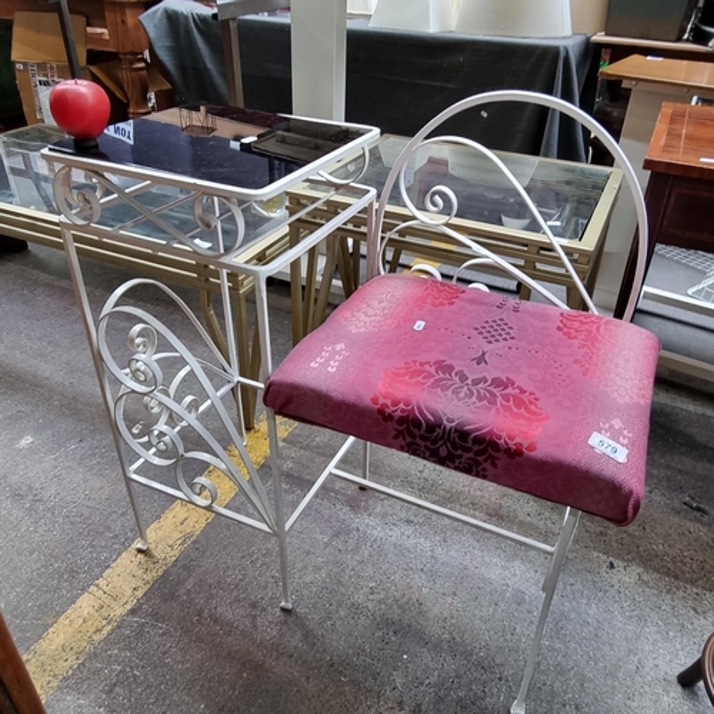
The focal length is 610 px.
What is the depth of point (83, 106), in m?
0.845
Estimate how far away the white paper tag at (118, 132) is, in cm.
97.0
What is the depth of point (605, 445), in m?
0.734
